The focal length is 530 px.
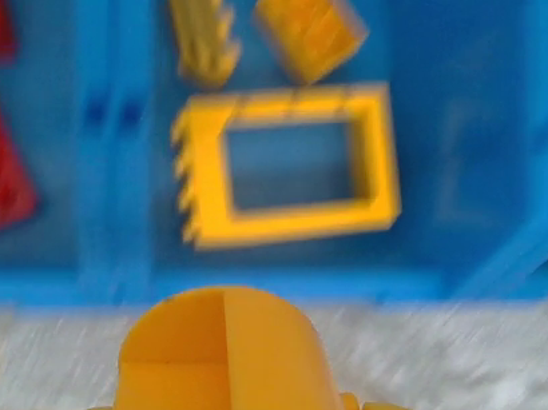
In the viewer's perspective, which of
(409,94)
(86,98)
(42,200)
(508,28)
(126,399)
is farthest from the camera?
(409,94)

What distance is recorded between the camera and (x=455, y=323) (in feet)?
0.983

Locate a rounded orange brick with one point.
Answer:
(226, 375)

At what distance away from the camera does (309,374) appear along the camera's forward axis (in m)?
0.074

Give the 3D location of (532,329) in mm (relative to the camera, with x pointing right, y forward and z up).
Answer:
(150, 311, -73)

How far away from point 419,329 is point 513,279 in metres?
0.078

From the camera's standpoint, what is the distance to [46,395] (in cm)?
24.4

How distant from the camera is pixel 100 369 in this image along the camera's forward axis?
0.252 meters

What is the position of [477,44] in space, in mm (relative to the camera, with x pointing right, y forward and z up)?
(80, 218, 63)

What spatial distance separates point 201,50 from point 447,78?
0.112 m

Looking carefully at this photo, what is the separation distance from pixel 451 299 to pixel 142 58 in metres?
0.164

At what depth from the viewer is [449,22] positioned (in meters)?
0.237

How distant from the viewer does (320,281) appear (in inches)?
8.87

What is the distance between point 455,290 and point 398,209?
5.9 centimetres

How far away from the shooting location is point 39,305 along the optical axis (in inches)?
7.80

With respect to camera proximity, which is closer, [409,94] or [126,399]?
[126,399]

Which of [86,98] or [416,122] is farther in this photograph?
[416,122]

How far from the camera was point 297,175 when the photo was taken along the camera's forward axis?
0.908ft
